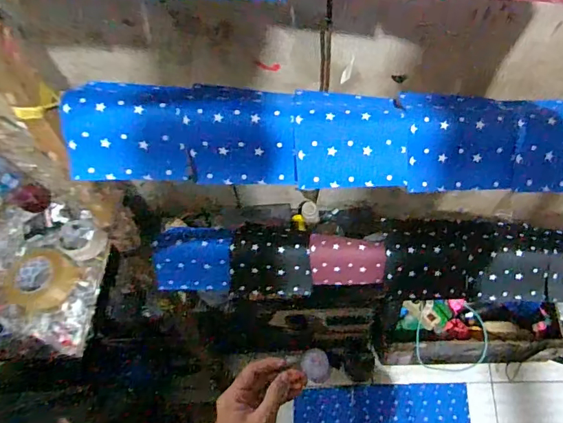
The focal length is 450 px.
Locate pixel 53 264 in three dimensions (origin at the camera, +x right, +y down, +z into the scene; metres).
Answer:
(-0.506, 0.120, 1.104)

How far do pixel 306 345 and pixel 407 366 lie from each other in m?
0.358

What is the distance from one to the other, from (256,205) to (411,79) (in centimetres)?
57.7

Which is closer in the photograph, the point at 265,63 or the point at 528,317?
the point at 265,63

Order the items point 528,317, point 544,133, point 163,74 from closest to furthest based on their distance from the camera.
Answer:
point 544,133
point 163,74
point 528,317

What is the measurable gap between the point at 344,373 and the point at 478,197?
751mm

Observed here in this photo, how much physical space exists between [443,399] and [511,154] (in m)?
1.161

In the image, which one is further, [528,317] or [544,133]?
[528,317]

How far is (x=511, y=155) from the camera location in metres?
0.567

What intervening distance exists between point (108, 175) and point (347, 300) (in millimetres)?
1020

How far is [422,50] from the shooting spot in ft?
2.373

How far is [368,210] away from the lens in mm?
1204

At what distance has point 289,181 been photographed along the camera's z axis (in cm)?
63.3

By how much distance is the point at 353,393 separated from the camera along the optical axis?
1497 mm

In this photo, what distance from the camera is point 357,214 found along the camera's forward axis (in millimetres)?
1208

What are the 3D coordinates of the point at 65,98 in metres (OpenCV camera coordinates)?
(-0.275, -0.148, 0.636)

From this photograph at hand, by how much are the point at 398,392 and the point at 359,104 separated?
3.897 ft

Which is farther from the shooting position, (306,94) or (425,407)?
(425,407)

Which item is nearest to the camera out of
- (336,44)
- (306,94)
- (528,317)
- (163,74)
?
(306,94)

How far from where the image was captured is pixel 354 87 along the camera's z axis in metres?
0.807

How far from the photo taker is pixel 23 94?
0.591 m

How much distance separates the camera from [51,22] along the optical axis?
30.26 inches

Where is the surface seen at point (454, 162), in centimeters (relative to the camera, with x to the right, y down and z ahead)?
(24.1, -6.8, 58.9)
